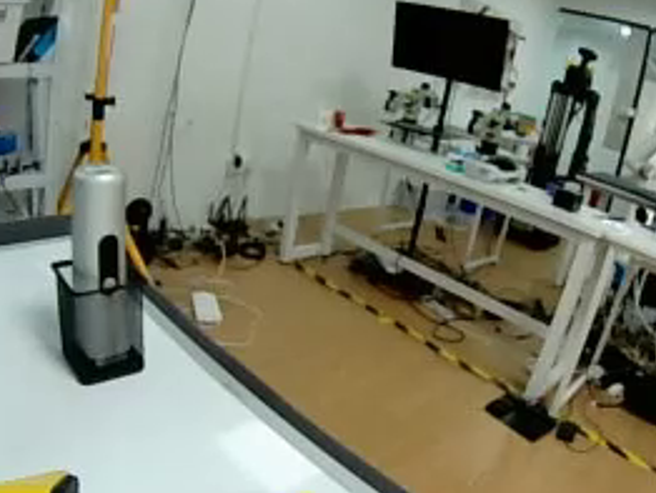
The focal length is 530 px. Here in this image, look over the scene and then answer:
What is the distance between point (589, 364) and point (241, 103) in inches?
91.17

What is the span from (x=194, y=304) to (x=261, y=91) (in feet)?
4.668

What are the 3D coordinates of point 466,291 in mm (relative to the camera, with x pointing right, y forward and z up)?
(658, 2441, -214)

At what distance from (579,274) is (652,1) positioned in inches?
182.45

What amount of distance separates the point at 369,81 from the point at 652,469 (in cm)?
300.5

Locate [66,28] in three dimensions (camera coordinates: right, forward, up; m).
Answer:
(-0.996, 1.689, 0.810)

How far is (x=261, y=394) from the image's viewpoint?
496 mm

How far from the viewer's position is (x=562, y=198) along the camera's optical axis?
1.795 meters

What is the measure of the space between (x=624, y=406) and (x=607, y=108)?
4.094m

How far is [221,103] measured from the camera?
2.864 metres

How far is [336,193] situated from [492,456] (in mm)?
1818

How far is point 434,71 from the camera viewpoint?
248.0 centimetres

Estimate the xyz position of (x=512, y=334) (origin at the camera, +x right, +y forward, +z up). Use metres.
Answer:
(0.895, 2.446, -0.429)

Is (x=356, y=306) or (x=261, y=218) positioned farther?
(x=261, y=218)

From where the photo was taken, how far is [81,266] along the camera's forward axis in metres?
0.430

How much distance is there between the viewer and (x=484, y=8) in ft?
13.944

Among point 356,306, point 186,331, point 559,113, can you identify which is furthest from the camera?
point 559,113

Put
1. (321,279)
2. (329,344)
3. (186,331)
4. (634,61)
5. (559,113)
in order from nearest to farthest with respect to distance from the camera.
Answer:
(186,331), (329,344), (321,279), (559,113), (634,61)

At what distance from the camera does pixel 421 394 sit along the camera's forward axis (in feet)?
6.176

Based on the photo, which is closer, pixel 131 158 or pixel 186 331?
pixel 186 331

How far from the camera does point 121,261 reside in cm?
44.9

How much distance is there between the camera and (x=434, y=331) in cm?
236.6

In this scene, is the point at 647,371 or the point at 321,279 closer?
the point at 647,371
